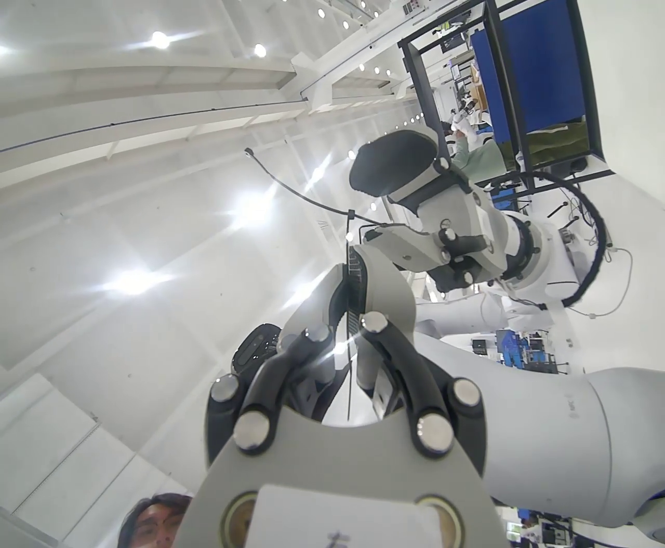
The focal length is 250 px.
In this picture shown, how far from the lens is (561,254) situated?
0.230 m

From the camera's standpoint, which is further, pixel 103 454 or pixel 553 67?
pixel 103 454

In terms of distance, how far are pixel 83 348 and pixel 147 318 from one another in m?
0.749

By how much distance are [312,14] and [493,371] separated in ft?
25.378

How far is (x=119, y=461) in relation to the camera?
2657mm

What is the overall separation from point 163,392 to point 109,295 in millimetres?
1482

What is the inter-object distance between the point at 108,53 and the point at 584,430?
16.019ft

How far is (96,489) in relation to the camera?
239.6cm

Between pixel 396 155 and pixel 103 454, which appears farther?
pixel 103 454

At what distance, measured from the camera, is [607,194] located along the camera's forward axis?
85.39 inches

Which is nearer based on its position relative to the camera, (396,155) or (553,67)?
(396,155)

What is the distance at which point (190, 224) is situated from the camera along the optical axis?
3774 mm

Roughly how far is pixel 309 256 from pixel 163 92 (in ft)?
11.706

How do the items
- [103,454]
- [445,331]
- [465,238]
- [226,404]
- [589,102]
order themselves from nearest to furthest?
[226,404] < [465,238] < [445,331] < [589,102] < [103,454]

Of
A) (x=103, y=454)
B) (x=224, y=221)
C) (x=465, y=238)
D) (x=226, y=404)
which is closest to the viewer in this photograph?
(x=226, y=404)

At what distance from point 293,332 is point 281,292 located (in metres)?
4.604

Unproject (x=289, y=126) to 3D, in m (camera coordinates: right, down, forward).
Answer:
(-1.023, -2.918, 5.225)

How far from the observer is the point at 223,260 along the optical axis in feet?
13.068

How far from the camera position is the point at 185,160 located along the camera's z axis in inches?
150.69

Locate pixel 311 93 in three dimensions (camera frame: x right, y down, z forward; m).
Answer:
(-0.589, -3.786, 5.440)

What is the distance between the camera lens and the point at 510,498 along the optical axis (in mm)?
324

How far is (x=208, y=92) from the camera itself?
4.053 metres

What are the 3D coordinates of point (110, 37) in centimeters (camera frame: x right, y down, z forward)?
(-287.0, -284.1, 271.5)
